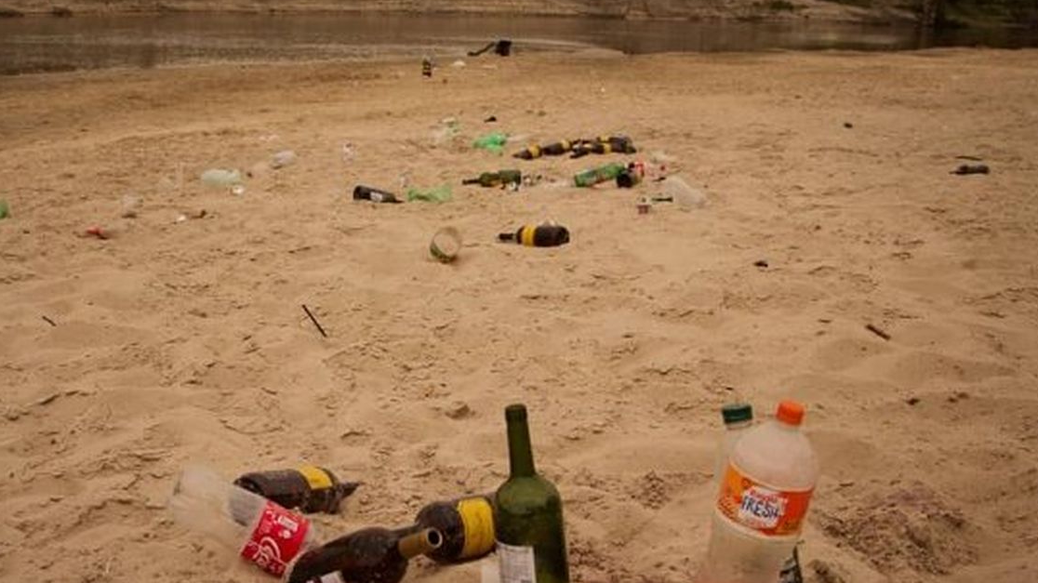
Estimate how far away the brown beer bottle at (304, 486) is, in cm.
248.8
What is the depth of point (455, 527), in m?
2.250
